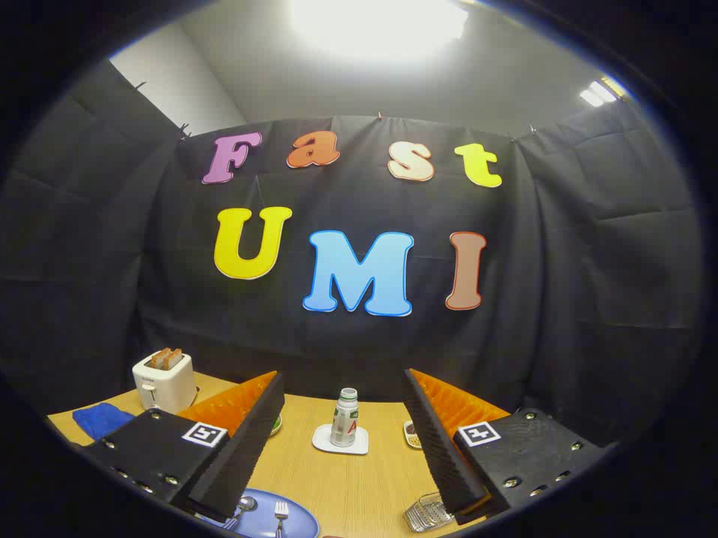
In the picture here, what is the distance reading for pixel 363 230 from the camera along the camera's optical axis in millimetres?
567

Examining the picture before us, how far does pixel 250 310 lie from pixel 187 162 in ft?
2.00

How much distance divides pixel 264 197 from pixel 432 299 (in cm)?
51.1

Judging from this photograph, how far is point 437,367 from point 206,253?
26.96 inches

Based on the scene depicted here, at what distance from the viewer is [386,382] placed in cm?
53.2

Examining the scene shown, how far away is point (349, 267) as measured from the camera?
0.56m

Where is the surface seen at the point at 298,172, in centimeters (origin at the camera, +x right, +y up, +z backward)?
(-15.7, 29.1, -58.6)

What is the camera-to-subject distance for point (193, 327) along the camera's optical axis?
0.54m

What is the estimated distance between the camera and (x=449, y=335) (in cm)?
54.3

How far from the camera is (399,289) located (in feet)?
1.81

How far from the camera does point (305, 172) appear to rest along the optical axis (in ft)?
1.92

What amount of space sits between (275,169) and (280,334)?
492 mm

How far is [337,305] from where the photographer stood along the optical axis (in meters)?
0.55

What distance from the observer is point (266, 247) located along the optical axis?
0.56 meters

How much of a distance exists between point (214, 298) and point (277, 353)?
0.23 metres

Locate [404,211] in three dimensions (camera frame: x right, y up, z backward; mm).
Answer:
(110, 161, -572)

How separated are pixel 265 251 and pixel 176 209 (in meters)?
0.37

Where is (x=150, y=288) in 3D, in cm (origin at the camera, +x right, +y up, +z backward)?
(-64.0, -5.9, -55.3)
